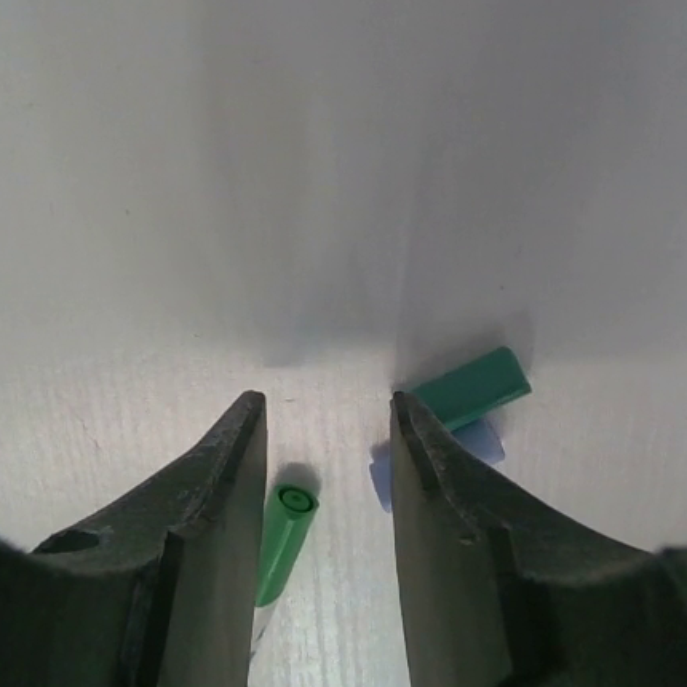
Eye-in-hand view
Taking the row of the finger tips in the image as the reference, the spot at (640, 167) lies above it.
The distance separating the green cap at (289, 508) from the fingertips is 0.035 meters.
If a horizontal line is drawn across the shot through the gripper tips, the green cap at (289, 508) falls below it.
